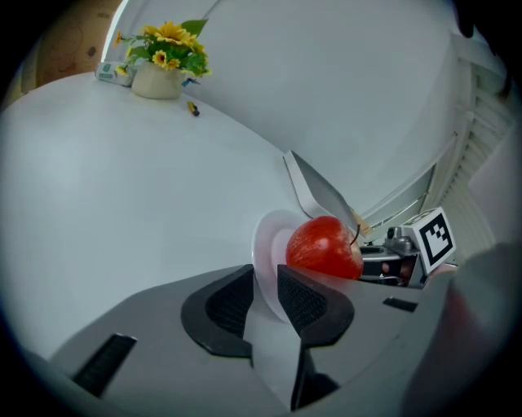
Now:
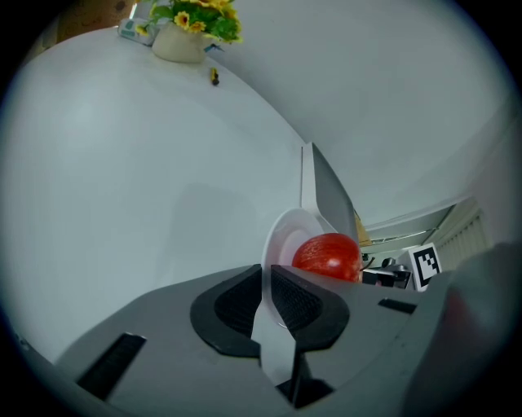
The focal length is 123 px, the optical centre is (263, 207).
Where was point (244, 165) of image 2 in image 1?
[242, 179]
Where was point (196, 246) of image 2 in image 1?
[222, 256]
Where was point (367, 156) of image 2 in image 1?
[342, 150]
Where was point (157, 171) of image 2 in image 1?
[168, 193]
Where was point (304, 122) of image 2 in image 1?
[278, 136]
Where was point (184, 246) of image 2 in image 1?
[211, 257]
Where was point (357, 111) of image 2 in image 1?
[322, 113]
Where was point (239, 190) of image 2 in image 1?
[245, 200]
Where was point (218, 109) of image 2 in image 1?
[206, 136]
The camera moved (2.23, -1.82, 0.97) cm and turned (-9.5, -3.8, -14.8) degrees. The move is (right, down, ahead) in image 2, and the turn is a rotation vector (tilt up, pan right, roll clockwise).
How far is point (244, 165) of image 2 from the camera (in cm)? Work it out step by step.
Match in image 1: (242, 179)
Lens distortion: small
Corrected for the turn = (242, 179) rotated by (9.5, 3.8, 14.8) degrees = (260, 153)
Parallax in x = 260 - 244 = 16 px
Pixels from centre = 260 - 263 = -3 px
Depth = (focal length * move right - pixels from centre * move ahead) / parallax = (123 * 2.23 - (-3) * 0.97) / 16 = (274.29 - (-2.91)) / 16 = 277.2 / 16 = 17.3 cm
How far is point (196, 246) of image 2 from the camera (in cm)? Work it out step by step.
Match in image 1: (222, 256)
Lens distortion: too large to triangulate
Depth ≈ 9.7 cm
